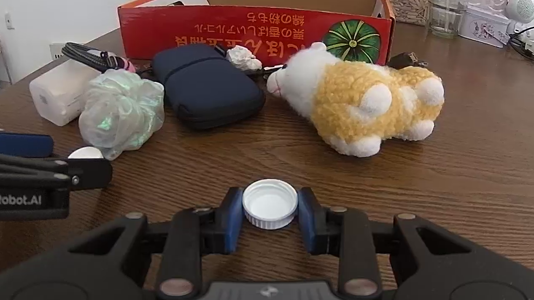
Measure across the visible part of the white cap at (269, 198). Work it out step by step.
Real span ~ 2.5 cm
Opposite edges: (269, 178), (269, 229)
Span in the image = 229 - 178 = 51 px
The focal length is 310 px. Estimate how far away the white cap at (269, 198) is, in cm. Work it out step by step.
Depth = focal length * real span / span in the image = 310 * 2.5 / 51 = 15.2 cm
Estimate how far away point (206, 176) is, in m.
0.190
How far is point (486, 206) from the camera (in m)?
0.159
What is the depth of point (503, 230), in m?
0.140
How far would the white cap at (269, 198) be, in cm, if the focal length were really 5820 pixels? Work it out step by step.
Depth = focal length * real span / span in the image = 5820 * 2.5 / 51 = 285.3 cm
